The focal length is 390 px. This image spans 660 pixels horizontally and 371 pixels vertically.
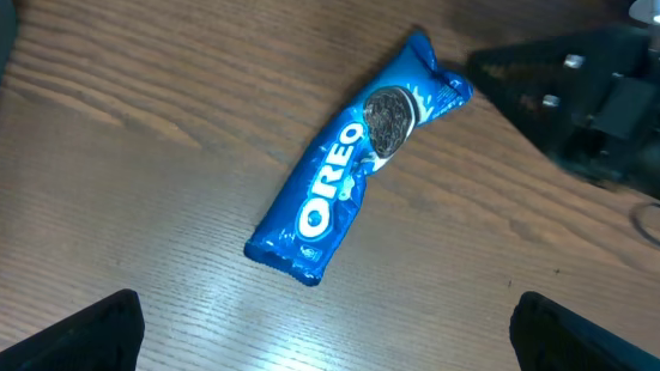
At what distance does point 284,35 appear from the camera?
0.285m

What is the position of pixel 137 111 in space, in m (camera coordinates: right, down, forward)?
(-0.144, -0.055, 0.287)

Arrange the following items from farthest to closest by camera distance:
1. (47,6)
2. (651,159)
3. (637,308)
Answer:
(637,308) > (47,6) > (651,159)

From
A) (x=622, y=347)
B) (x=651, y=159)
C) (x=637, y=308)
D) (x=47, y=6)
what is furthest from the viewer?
(x=637, y=308)

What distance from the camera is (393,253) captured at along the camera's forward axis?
0.302 metres

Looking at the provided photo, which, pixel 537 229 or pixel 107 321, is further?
pixel 537 229

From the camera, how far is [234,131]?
290 millimetres

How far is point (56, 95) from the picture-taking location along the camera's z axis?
0.931 feet

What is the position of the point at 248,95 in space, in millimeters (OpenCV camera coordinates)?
(-61, -67, 288)

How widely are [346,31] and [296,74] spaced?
4.9 cm

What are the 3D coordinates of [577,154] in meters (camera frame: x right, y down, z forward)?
(0.119, -0.015, 0.187)

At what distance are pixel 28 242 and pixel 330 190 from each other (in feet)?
0.772

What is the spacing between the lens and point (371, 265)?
302 millimetres

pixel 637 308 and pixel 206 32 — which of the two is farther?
pixel 637 308

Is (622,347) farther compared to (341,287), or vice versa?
(341,287)

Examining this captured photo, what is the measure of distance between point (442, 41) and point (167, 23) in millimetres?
205

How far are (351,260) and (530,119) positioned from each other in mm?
162

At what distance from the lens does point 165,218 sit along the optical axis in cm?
29.4

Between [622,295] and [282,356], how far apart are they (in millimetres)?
273

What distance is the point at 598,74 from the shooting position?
0.573 feet

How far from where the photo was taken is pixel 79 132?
28.7cm

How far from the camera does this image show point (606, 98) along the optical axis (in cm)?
17.5

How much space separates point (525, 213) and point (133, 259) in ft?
0.996
